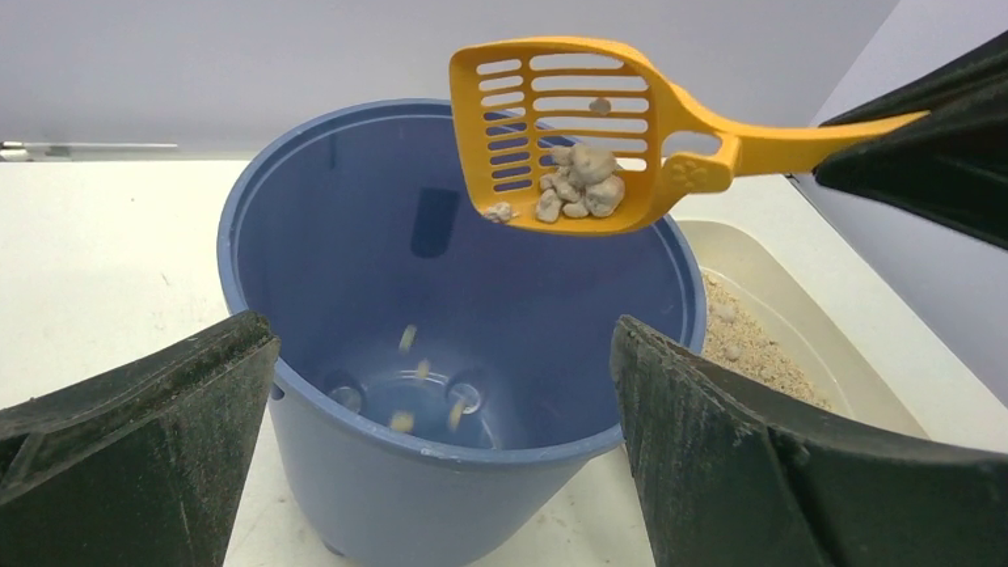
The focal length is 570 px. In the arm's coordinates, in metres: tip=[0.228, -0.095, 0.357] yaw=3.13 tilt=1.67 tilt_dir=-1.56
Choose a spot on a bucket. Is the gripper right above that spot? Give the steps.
Bucket: pixel (430, 490)
Spot straight below the gripper: (401, 456)
Gap right in the picture ≈ 0.017 m
Gap up in the picture ≈ 0.007 m (measured parallel to the ground, though from here the point appears below the landing spot)
Picture right, in the arm's axes = (cos(yaw), sin(yaw)) = (cos(3.13), sin(3.13)) = (-1.000, 0.012)
Picture up, in the arm's axes = (-sin(yaw), cos(yaw)) = (-0.012, -1.000)
Move = gap right × picture right + gap up × picture up = 0.017 × (-1.000, 0.012) + 0.007 × (-0.012, -1.000) = (-0.017, -0.007) m
Goal = tip + move = (0.228, -0.095) + (-0.017, -0.007) = (0.211, -0.102) m
Length of the move = √((-0.017)² + (-0.007)²) = 0.018 m
Lined up (within 0.02 m)? 0.018 < 0.02, so yes
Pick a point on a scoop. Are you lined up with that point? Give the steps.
Scoop: pixel (561, 135)
Spot straight below the gripper: (401, 456)
Gap right in the picture ≈ 0.066 m
Gap up in the picture ≈ 0.165 m
Picture right, in the arm's axes = (cos(yaw), sin(yaw)) = (cos(3.13), sin(3.13)) = (-1.000, 0.012)
Picture up, in the arm's axes = (-sin(yaw), cos(yaw)) = (-0.012, -1.000)
Move = gap right × picture right + gap up × picture up = 0.066 × (-1.000, 0.012) + 0.165 × (-0.012, -1.000) = (-0.068, -0.164) m
Goal = tip + move = (0.228, -0.095) + (-0.068, -0.164) = (0.160, -0.259) m
Length of the move = √((-0.068)² + (-0.164)²) = 0.178 m
Lined up (within 0.02 m)? 0.178 ≥ 0.02, so no
